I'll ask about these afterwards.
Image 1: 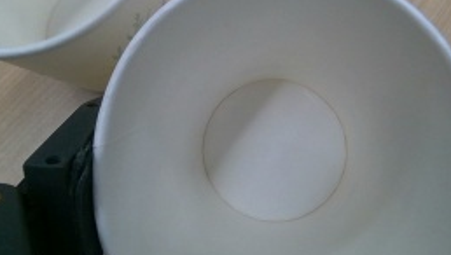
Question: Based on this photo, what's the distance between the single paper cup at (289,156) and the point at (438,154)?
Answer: Approximately 5 centimeters.

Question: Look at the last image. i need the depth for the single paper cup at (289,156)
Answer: It's 12 centimeters away.

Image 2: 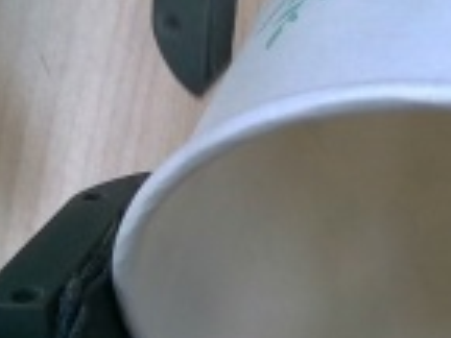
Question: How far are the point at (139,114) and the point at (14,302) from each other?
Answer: Roughly 13 centimeters in a straight line.

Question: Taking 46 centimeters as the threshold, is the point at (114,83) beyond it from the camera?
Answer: No

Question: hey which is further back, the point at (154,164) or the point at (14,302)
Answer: Probably the point at (154,164).

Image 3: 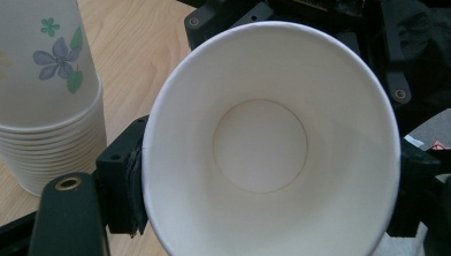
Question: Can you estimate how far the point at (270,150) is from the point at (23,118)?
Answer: ~13 centimeters

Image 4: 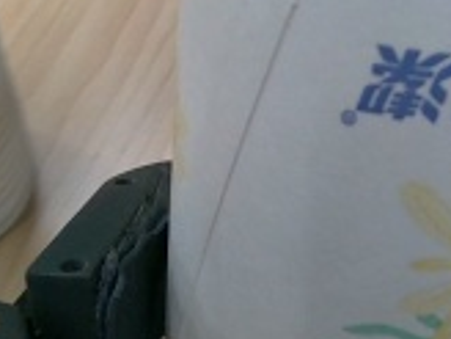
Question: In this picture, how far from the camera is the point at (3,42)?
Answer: Approximately 27 centimeters.

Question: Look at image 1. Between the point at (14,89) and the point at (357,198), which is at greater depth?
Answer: The point at (14,89) is the more distant one.

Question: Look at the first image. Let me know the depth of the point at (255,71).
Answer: The depth is 11 centimeters.

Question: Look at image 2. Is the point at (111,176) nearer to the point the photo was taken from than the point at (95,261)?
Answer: No

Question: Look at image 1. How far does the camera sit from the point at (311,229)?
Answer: Roughly 10 centimeters from the viewpoint.

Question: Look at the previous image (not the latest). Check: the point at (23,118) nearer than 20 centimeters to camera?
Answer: Yes

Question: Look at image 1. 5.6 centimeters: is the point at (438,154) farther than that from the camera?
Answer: Yes

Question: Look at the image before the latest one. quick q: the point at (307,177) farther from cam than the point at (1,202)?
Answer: No

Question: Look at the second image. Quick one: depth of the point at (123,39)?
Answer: Close to 21 centimeters.

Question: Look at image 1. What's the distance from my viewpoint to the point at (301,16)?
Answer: The point at (301,16) sits about 9 centimeters away.

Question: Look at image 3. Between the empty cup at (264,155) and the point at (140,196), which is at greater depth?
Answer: The farther one is the empty cup at (264,155).

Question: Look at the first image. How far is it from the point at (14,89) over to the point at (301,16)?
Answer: That's roughly 13 centimeters.

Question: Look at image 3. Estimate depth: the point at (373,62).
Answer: It's about 13 centimeters away.

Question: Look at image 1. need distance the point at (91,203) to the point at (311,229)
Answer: They're about 6 centimeters apart.

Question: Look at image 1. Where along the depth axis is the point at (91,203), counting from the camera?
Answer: Approximately 7 centimeters.

